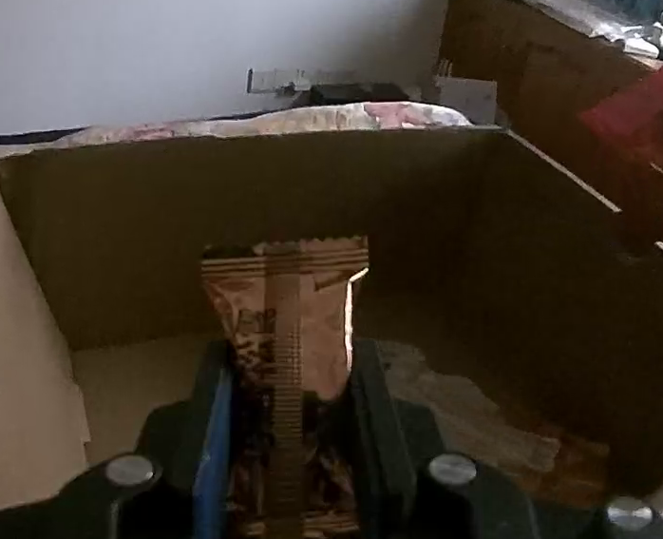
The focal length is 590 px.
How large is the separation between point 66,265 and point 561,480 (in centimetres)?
28.7

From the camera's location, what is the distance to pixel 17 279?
23.5 cm

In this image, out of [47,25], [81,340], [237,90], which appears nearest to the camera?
[81,340]

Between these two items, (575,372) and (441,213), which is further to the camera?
(441,213)

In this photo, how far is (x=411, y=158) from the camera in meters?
0.339

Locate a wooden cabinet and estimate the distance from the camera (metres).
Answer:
(539,65), 1.722 metres

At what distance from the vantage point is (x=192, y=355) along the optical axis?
1.084 ft

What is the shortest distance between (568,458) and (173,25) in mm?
1773

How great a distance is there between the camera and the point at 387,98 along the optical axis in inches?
82.49

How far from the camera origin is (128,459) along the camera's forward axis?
3.20 inches

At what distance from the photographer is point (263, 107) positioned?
2.023m

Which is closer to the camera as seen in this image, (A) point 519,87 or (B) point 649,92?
(B) point 649,92

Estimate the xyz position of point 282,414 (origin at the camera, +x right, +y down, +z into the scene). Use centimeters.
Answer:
(-0.9, 2.8, 10.8)

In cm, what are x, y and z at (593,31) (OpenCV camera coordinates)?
(78.3, -67.6, 149.2)

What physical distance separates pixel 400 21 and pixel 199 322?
77.33 inches

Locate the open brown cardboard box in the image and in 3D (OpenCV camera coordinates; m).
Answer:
(453, 236), at (0.083, -0.022, 0.390)

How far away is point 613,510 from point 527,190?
29.8cm

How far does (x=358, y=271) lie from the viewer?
125 millimetres

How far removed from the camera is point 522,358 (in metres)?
0.359
